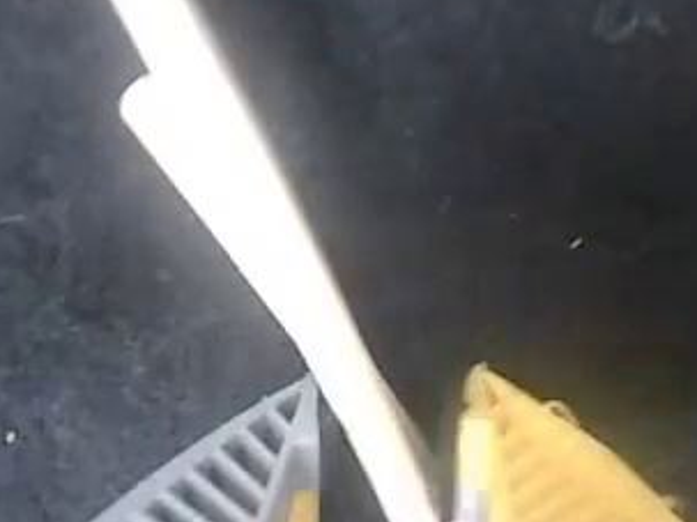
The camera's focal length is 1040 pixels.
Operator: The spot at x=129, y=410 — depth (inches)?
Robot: approximately 5.0 inches
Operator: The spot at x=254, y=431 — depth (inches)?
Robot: approximately 4.7 inches
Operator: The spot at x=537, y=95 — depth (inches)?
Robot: approximately 4.1 inches
